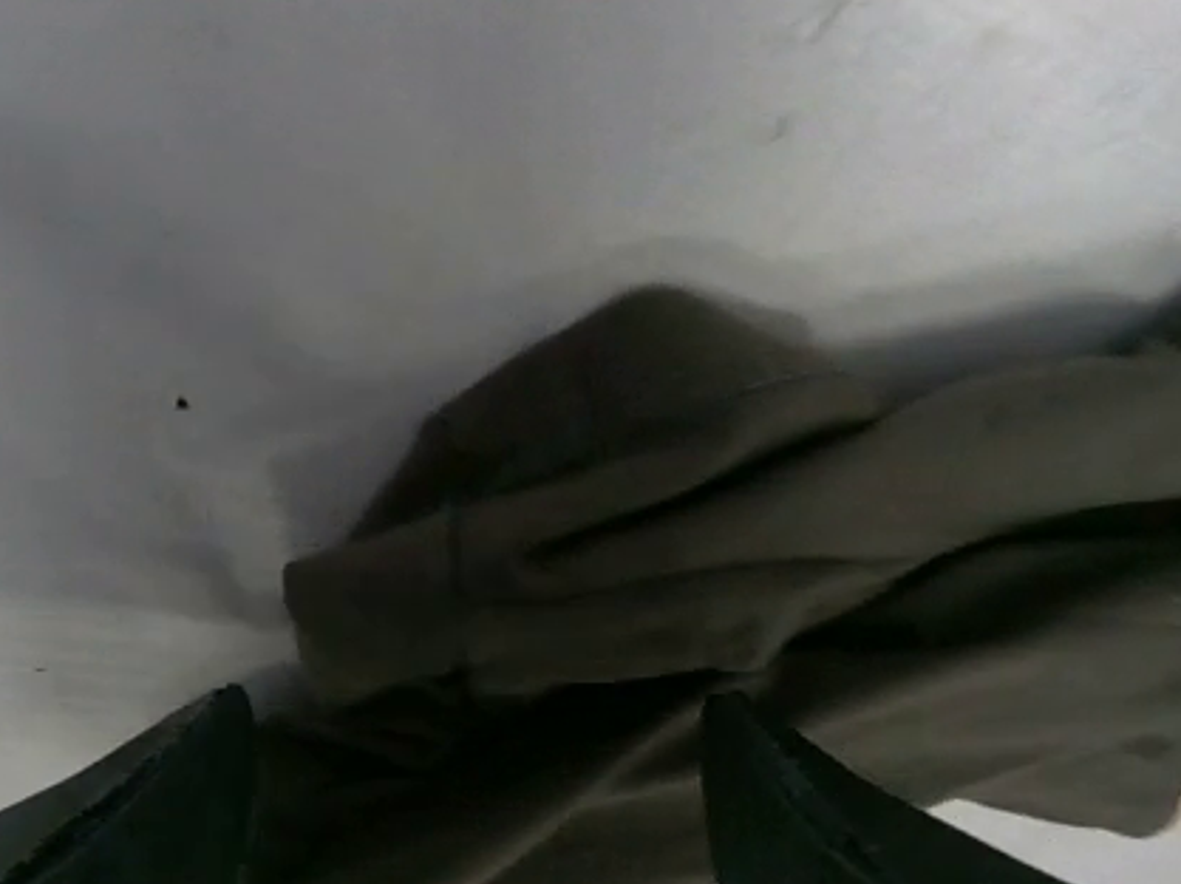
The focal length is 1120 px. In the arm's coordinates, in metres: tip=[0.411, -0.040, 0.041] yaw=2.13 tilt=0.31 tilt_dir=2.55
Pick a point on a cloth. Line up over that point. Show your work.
Cloth: at (986, 585)
Spot straight below the gripper: (473, 687)
Error right in the picture ≈ 0.079 m
Error up in the picture ≈ 0.001 m
Picture right, in the arm's axes = (cos(yaw), sin(yaw)) = (cos(2.13), sin(2.13)) = (-0.531, 0.848)
Picture up, in the arm's axes = (-sin(yaw), cos(yaw)) = (-0.848, -0.531)
Move = error right · picture right + error up · picture up = 0.079 · (-0.531, 0.848) + 0.001 · (-0.848, -0.531) = (-0.043, 0.066) m
Target = tip + move = (0.411, -0.040) + (-0.043, 0.066) = (0.368, 0.026) m
Distance to move = √((-0.043)² + 0.066²) = 0.079 m
Already lined up (within 0.02 m)? 0.079 ≥ 0.02, so no
